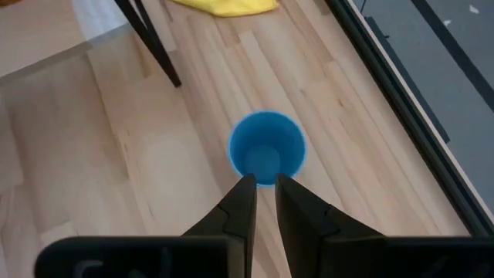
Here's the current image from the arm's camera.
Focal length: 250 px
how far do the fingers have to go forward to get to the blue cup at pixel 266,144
Approx. 0.234 m.
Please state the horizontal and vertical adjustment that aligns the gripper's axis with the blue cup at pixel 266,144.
Right: 0.020 m, down: 0.074 m.
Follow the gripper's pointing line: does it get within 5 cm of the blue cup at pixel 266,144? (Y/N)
N
